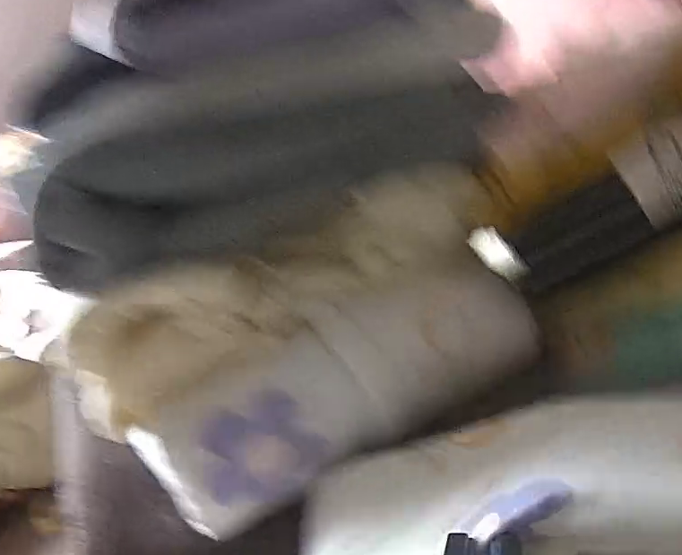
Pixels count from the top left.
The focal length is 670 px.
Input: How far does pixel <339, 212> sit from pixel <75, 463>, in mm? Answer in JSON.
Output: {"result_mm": 200}
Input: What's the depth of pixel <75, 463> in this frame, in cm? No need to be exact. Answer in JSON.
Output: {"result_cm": 34}
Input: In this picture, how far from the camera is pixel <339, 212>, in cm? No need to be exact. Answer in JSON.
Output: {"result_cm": 31}
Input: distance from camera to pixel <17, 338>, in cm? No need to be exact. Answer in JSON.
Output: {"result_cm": 58}
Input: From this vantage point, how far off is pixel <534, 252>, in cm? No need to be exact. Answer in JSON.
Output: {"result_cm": 32}
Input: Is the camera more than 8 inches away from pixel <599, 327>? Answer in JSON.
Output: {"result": true}
